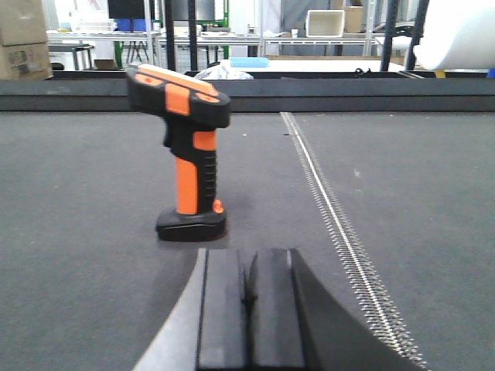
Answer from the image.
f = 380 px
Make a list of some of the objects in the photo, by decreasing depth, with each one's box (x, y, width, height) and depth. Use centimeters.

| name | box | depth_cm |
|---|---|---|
| cardboard box | [0, 0, 52, 80] | 109.2 |
| orange and black scanner | [127, 64, 103, 177] | 34.5 |

